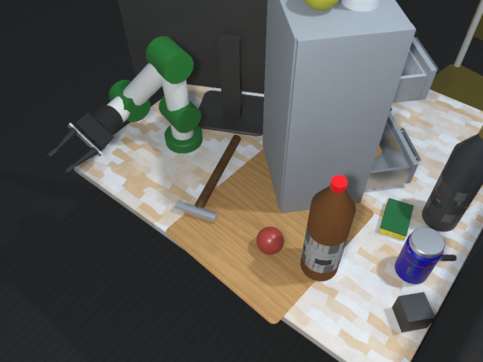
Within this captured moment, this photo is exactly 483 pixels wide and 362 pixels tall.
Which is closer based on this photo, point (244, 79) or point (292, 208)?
point (292, 208)

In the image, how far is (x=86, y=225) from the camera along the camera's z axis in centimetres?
214.9

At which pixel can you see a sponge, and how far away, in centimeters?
[396,219], 113.5 centimeters

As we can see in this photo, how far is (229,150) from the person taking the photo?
1.285 m

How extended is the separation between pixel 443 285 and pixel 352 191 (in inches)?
11.69

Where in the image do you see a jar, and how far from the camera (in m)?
(419,255), 0.965 m

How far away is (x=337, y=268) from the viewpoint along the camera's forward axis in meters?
1.057

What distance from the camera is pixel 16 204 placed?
223.4 centimetres

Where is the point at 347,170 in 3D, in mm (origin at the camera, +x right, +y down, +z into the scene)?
(249, -24, 1083)

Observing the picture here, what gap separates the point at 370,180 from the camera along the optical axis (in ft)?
3.863

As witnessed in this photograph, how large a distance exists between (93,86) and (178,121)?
178.3cm

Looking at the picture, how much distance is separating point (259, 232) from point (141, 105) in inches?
19.12

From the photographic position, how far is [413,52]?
97.9cm

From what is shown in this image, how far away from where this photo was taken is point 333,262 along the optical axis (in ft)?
3.259

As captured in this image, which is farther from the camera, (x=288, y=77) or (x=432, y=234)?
(x=432, y=234)

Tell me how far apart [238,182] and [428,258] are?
0.511m

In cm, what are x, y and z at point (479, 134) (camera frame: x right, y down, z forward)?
(48.5, -9.4, 93.8)

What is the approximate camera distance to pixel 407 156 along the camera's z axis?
1.179 meters

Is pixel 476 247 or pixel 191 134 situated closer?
pixel 191 134
